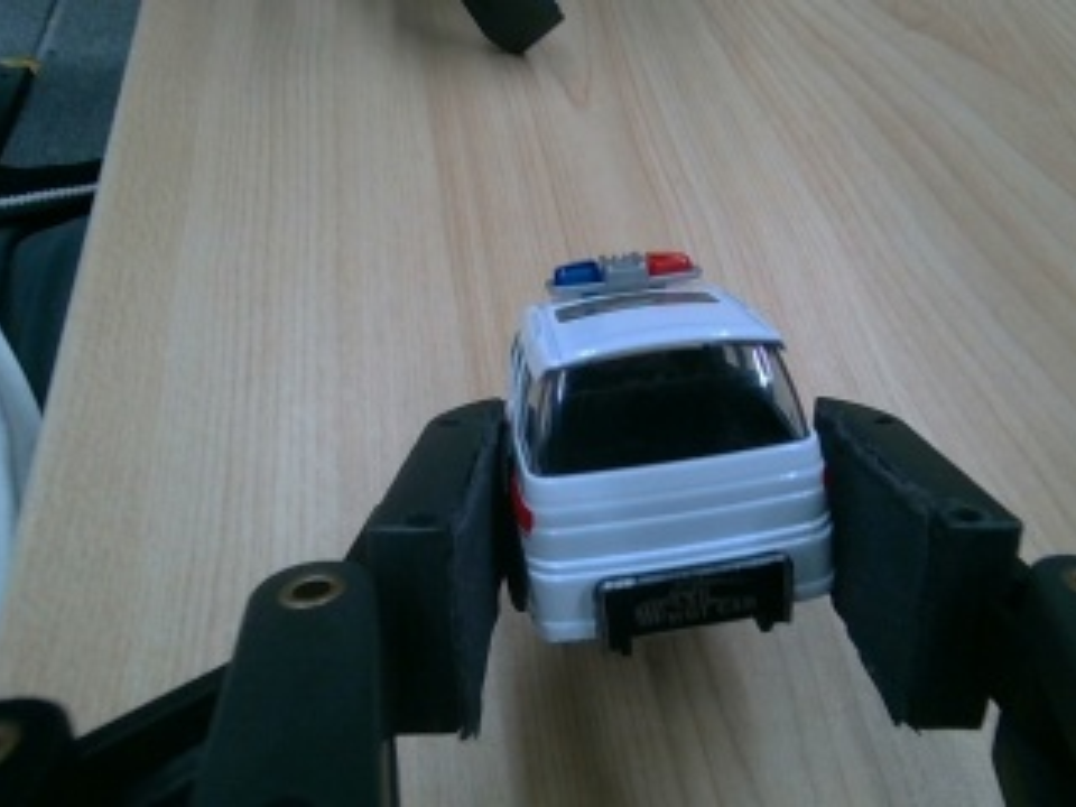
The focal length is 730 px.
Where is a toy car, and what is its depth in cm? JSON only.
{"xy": [664, 452], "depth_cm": 8.3}
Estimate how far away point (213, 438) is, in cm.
14.1
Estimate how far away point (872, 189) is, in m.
0.19
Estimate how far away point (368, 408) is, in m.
0.15
